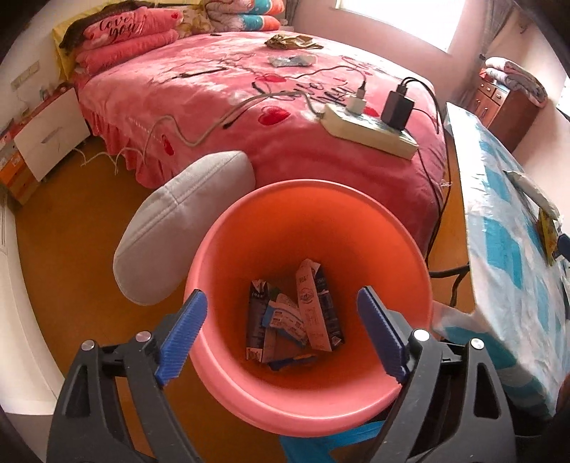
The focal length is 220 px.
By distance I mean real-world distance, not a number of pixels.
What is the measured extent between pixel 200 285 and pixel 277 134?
26.0 centimetres

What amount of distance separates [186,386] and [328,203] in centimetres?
63.9

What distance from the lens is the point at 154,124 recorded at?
1.379 feet

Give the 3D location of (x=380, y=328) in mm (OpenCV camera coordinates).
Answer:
(43, 41, 81)

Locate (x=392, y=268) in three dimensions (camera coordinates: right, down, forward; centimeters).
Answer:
(12.1, 3.8, 21.4)

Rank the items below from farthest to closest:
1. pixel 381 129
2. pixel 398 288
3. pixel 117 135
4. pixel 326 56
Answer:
pixel 326 56 → pixel 117 135 → pixel 381 129 → pixel 398 288

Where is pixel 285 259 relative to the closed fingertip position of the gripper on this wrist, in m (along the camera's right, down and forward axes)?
(0.006, 0.002, 0.176)

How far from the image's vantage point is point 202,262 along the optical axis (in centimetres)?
15.0

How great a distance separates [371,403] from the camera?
0.112 metres

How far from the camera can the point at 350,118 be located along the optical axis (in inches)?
11.09

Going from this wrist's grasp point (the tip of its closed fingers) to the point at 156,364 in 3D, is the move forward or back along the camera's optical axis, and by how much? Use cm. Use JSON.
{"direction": "back", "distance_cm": 7.2}

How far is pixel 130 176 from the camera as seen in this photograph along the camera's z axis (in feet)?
2.428

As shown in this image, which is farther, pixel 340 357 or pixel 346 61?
pixel 346 61

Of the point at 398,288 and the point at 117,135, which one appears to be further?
the point at 117,135

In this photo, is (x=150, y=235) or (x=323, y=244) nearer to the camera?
(x=150, y=235)

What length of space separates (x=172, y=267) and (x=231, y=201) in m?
0.119

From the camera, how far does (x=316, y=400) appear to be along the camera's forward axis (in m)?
0.146

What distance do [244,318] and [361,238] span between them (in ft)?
0.633

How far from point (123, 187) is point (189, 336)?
35.85 inches

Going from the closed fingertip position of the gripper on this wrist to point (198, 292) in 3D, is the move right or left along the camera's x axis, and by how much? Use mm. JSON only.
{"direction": "left", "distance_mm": 43}

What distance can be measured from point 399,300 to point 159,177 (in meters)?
0.664

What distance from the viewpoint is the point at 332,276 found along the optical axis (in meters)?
0.307

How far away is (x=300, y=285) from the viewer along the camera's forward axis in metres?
0.319

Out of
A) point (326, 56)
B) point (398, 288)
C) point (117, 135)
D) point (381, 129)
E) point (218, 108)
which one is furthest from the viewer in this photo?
point (326, 56)

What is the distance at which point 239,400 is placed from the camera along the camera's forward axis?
103mm

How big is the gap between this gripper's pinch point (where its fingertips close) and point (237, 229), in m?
0.079

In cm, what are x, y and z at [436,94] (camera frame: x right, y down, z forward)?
(181.3, -162.4, 168.5)
